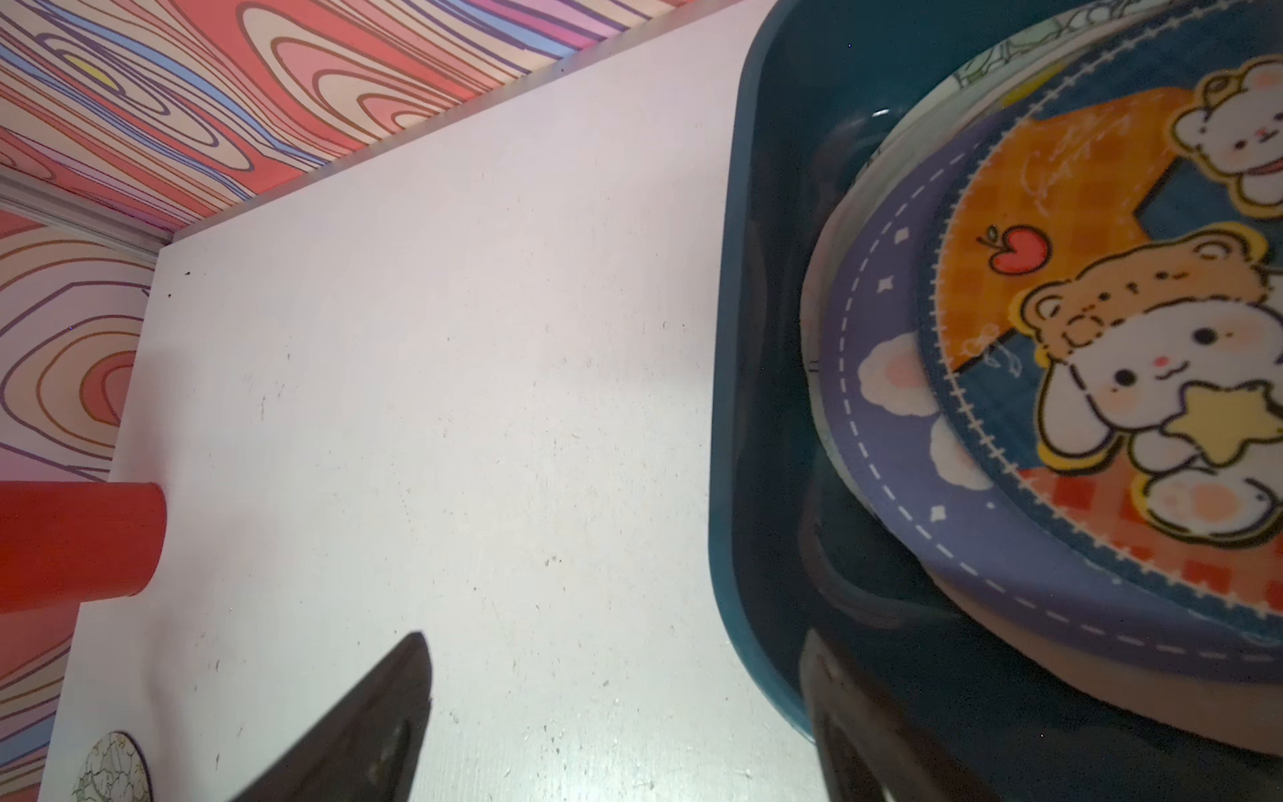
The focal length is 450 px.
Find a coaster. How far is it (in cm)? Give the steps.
Location: (1102, 269)
Opposite edges: (1100, 43), (1100, 565)
Size in pixels = 565 - 43 = 522 px
Real size ≈ 15.9 cm
Depth = focal length × real size / size in pixels = 450 × 15.9 / 522 = 13.7 cm
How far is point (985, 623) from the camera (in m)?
0.150
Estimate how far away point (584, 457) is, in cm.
25.2
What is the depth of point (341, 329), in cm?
37.4
